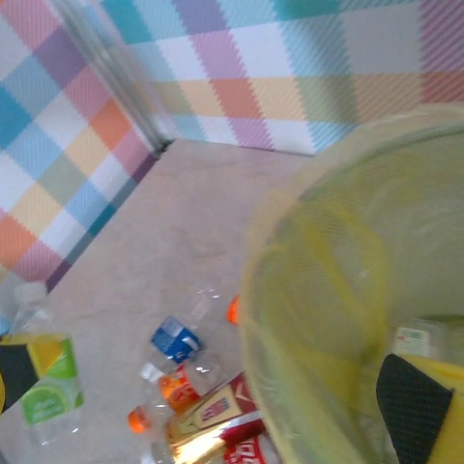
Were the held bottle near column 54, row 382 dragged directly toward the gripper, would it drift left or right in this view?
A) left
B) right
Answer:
B
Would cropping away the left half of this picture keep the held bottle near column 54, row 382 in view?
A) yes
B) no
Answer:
B
